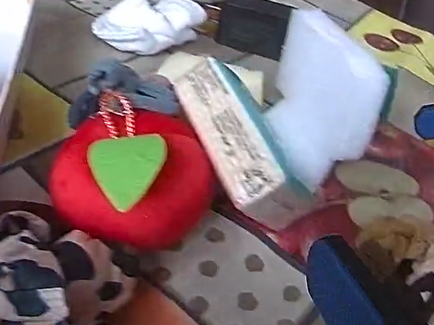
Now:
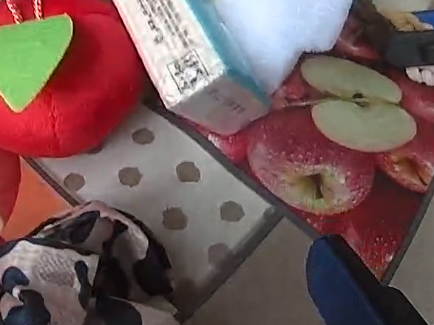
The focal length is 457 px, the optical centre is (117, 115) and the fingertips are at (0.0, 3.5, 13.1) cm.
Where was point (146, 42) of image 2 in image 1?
[219, 155]
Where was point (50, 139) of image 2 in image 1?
[146, 237]
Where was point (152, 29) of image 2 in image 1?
[224, 144]
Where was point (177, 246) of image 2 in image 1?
[250, 323]
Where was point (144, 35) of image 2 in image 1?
[217, 148]
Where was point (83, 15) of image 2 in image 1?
[171, 133]
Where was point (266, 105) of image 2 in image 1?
[310, 205]
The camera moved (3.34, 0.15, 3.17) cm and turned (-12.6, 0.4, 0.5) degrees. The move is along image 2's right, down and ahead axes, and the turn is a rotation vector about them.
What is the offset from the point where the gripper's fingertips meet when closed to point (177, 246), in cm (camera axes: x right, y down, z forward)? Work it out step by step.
Same point in image 1: (250, 323)
Lens distortion: too large to triangulate
Depth by eye ≈ 14.8 cm
Right of the camera ≈ 2.0 cm
Down from the camera ≈ 4.4 cm
From the fingertips = (right, down, depth) - fingertips = (2.0, 4.4, 14.8) - (0.0, 3.5, 13.1) = (2.0, 0.9, 1.7) cm
Is that point where the fingertips would close? maybe
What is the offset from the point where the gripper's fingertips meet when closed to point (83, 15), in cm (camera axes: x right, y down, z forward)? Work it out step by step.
Same point in image 1: (171, 133)
Lens distortion: small
Corrected for the turn = (171, 133) rotated by (12.6, -0.4, -0.5) degrees = (168, 31)
Parallax in x = 168 - 83 = 85 px
Pixels from centre = 168 - 117 = 51 px
Depth = (focal length * move right - pixels from centre * move ahead) / parallax = (457 * 3.34 - 51 * 3.17) / 85 = (1526.38 - 161.67) / 85 = 1364.71 / 85 = 16.1 cm
Right of the camera = (x - centre x) * depth / focal length = (83 - 117) * 16.1 / 457 = -1.2 cm
Down from the camera = (y - centre y) * depth / focal length = (15 - 115) * 16.1 / 457 = -3.5 cm
From the fingertips = (right, down, depth) - fingertips = (-1.2, -3.5, 16.1) - (0.0, 3.5, 13.1) = (-1.2, -7.0, 3.0) cm
Is that point where the fingertips would close? no
